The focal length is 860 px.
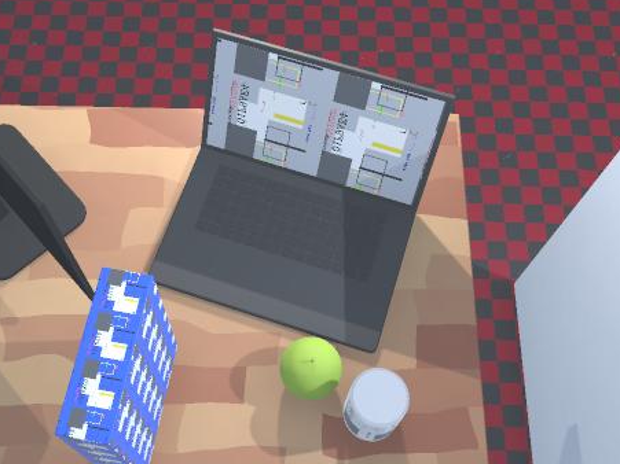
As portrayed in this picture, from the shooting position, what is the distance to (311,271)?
1.25 meters

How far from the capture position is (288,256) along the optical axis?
125.2cm

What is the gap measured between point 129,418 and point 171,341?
201 millimetres

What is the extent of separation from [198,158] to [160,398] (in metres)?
0.37

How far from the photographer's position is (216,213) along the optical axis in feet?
4.17

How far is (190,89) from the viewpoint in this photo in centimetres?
233.0

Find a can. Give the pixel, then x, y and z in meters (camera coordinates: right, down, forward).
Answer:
[375, 404], at (0.081, 0.212, 1.078)

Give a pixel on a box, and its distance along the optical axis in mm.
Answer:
(120, 375), 896 mm

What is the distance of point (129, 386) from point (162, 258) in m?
0.34

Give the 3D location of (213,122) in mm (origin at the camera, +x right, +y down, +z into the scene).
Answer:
(-144, -163, 1276)

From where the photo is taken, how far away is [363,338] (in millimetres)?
1211

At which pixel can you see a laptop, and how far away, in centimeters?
(301, 190), 129.4 centimeters

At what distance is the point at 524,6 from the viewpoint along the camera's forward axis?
8.160 feet

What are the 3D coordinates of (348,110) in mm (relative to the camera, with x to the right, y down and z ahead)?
(53, -169, 1199)

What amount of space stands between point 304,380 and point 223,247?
24.3 cm

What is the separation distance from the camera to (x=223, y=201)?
1.28m

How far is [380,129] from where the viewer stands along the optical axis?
1207 millimetres
